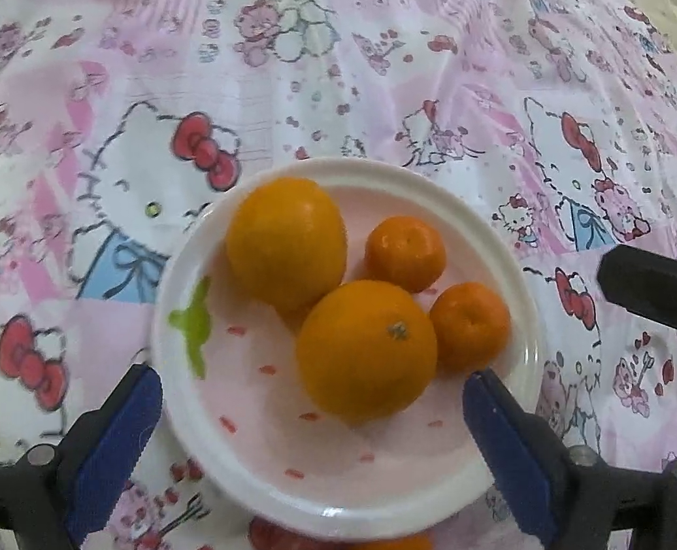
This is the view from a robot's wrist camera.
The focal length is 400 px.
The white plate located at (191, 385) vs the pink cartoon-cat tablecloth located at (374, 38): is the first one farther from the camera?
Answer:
No.
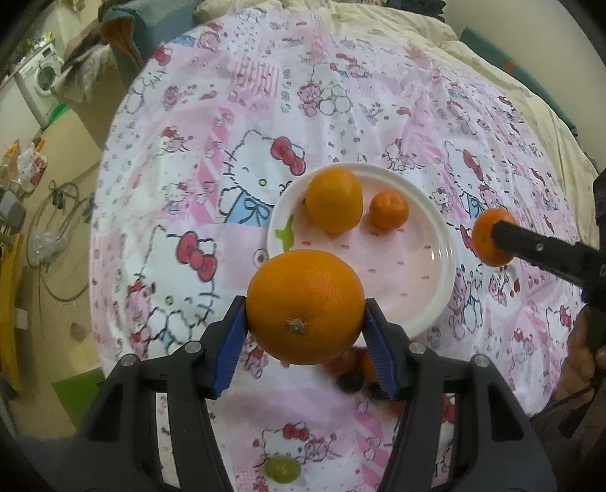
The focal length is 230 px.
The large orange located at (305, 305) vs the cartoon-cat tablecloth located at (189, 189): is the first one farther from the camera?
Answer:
No.
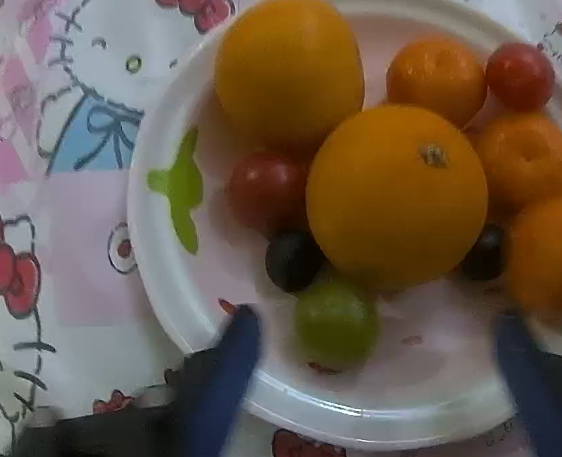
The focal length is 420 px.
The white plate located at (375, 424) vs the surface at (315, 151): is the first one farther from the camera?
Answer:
No.
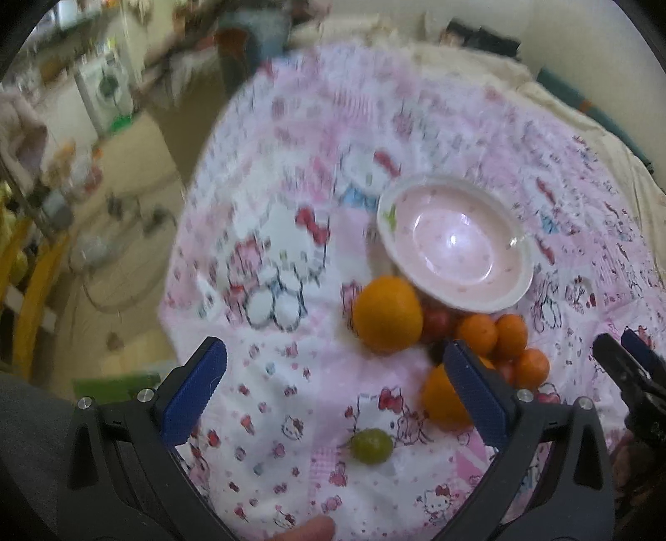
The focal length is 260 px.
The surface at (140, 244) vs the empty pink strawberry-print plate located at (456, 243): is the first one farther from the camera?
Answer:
Yes.
